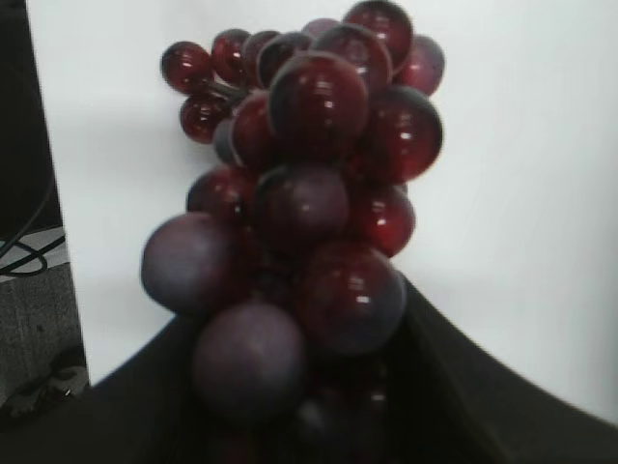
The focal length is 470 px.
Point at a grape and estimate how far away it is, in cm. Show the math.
Position in the image: (249, 364)
Edges: (195, 390), (301, 336)
Size in the image = √((301 - 195)² + (390 - 336)²) = 119 px
Real size ≈ 1.9 cm
Distance = focal length · real size / size in the image = 470 · 1.9 / 119 = 7.5 cm
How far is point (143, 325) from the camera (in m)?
0.225
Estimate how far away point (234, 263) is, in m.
0.086
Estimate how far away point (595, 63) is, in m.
0.186
